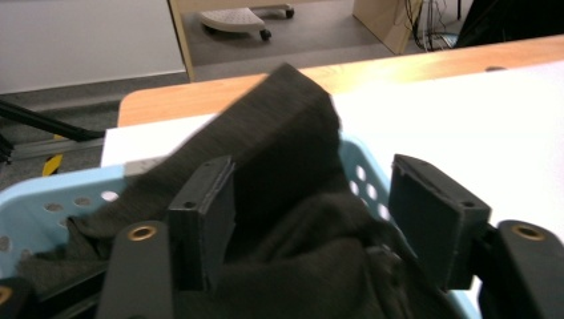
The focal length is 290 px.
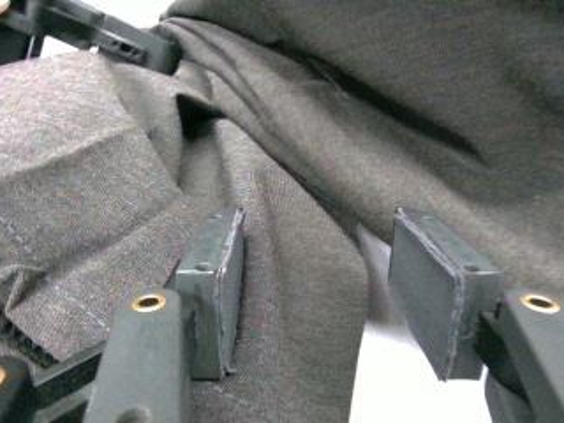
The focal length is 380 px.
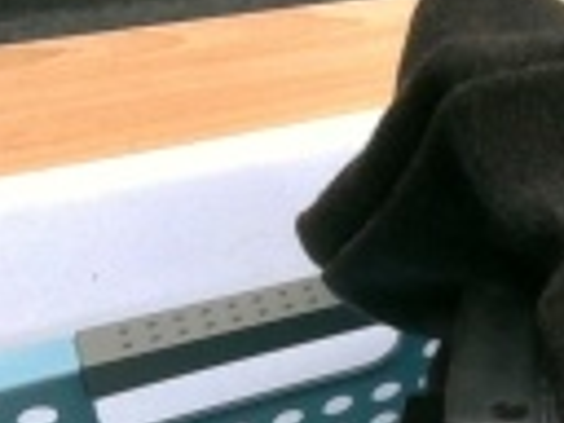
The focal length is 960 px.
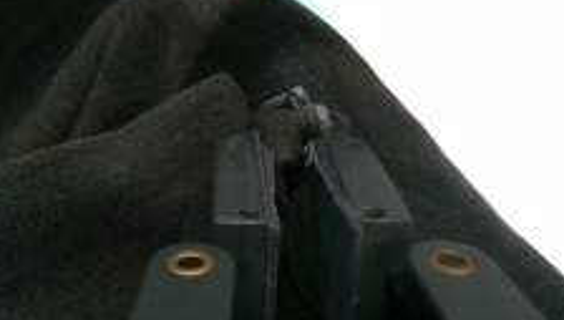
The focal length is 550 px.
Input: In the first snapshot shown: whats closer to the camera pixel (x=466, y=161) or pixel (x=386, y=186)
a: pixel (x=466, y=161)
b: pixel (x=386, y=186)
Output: b
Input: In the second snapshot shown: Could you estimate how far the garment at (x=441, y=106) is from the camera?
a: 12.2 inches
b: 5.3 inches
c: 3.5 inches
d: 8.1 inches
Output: b
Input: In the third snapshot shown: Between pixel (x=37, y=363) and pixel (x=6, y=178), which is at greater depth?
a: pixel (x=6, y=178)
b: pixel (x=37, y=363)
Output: a
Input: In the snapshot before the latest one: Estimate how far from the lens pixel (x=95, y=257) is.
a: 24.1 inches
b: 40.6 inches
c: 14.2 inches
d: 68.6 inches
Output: c
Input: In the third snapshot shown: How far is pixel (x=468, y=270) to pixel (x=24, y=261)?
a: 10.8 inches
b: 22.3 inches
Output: a
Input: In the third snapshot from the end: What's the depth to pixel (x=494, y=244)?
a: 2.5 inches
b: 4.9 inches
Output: b
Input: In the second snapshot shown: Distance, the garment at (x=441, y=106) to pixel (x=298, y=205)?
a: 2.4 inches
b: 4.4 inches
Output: a
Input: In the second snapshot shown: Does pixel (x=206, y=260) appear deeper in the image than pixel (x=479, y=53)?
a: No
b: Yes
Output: a
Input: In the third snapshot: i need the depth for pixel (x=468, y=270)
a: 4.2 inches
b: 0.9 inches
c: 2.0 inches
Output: a
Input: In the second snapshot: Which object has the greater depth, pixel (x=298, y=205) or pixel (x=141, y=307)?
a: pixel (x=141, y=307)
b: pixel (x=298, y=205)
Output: b
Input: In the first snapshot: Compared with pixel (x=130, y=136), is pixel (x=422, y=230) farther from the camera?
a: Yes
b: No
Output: b
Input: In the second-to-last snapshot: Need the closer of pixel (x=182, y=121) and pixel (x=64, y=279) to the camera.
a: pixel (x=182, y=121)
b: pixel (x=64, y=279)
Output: b
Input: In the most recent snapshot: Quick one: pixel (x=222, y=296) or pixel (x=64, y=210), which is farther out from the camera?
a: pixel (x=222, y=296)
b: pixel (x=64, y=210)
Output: b
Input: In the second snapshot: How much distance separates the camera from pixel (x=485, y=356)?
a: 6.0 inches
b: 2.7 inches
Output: b
